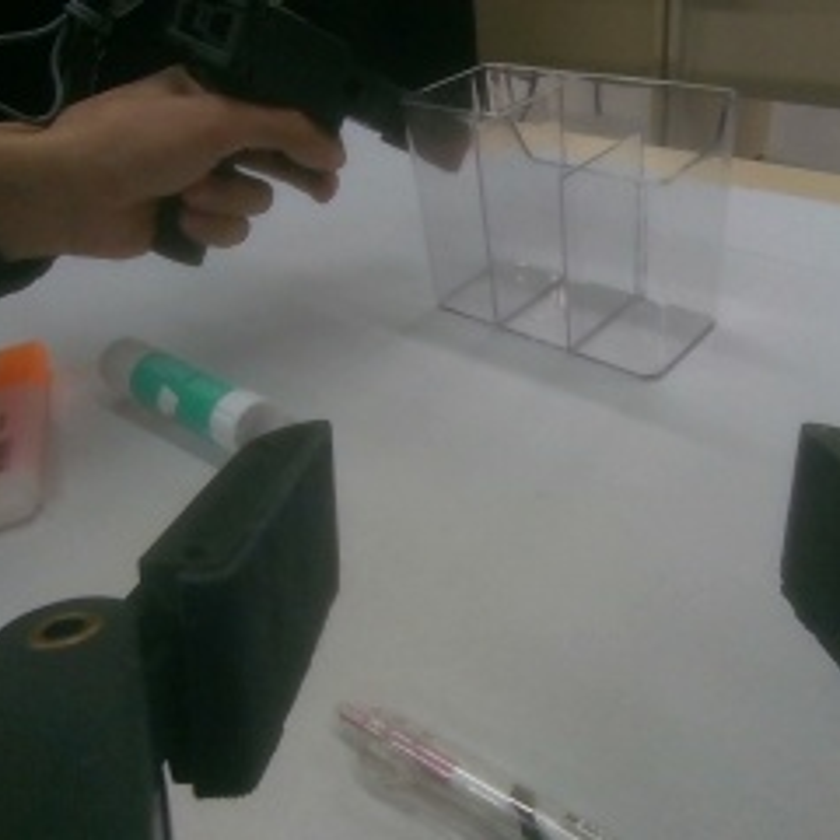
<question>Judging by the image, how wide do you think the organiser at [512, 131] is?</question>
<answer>Around 0.133 meters across.</answer>
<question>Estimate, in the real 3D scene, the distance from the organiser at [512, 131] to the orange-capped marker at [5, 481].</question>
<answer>approx 0.233 meters</answer>
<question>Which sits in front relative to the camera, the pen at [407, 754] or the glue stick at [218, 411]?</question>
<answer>The pen is closest.</answer>
